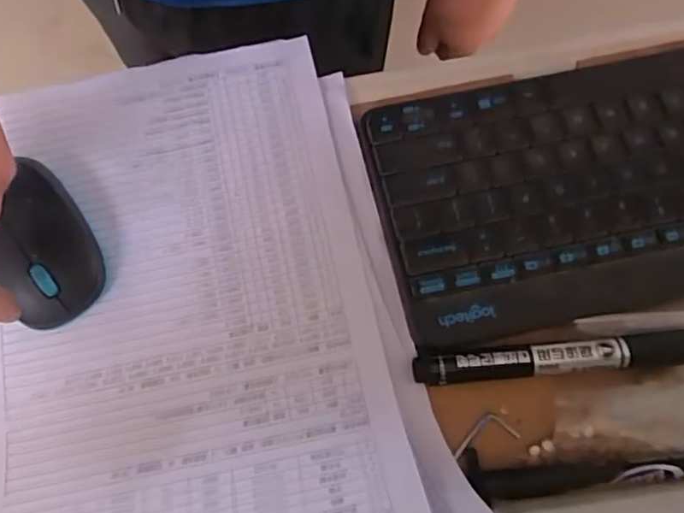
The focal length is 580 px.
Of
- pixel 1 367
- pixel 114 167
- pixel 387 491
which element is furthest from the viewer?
pixel 114 167

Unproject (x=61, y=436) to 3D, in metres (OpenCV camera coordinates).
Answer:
(-0.142, 0.091, 0.285)

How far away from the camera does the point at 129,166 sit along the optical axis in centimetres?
32.3

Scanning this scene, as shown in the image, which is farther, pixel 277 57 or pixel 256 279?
pixel 277 57

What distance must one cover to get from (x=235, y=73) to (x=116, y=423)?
0.206 m

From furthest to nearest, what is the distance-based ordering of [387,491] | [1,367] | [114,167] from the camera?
[114,167]
[1,367]
[387,491]

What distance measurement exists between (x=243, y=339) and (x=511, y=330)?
13.8 cm

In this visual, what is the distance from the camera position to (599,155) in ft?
1.089

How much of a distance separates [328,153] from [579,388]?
180mm

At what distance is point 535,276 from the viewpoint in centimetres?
31.0

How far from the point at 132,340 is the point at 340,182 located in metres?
0.141

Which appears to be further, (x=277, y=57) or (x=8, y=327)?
(x=277, y=57)

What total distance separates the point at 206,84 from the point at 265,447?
206 millimetres

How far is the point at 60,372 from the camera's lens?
0.969 ft

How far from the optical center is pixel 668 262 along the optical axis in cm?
31.6

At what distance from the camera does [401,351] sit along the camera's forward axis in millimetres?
308

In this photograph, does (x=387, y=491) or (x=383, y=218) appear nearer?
(x=387, y=491)

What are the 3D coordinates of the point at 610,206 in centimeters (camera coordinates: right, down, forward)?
(14.2, -2.7, 32.3)

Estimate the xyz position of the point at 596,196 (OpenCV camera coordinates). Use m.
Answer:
(0.135, -0.032, 0.324)

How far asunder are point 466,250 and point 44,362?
22.9cm

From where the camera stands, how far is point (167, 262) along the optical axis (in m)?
0.310

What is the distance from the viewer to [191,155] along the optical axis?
32.6 cm

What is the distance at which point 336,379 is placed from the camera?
11.76 inches
